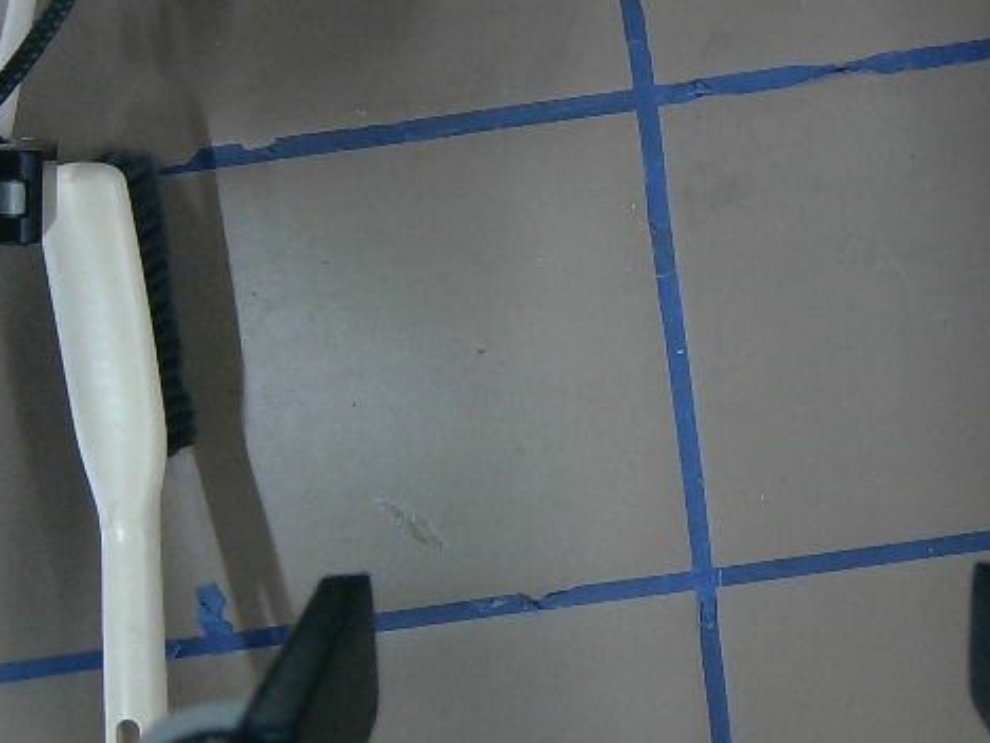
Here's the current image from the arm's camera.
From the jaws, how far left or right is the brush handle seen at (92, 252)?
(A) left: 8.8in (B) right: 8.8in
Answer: A
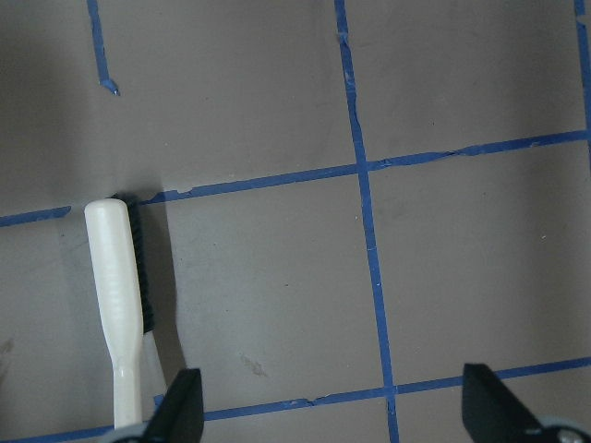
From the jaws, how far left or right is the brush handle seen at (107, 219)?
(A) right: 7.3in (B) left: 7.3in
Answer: B
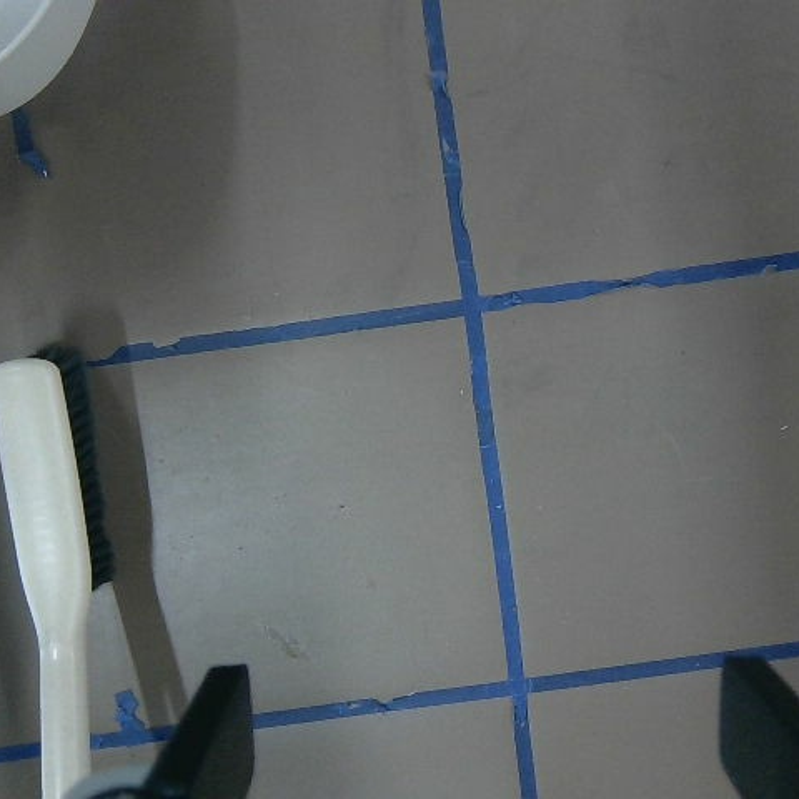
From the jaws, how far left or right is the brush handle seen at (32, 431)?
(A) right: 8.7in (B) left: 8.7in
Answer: B
